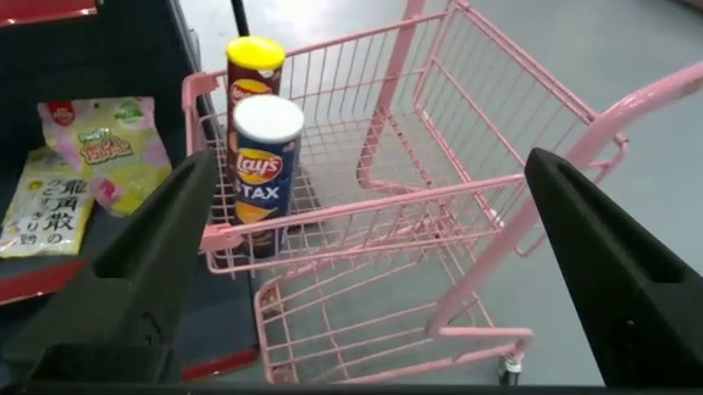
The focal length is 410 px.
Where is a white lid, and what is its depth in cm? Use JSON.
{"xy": [269, 118], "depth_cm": 38.3}
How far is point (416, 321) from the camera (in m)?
1.035
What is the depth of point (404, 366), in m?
0.984
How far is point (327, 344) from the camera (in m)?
0.986
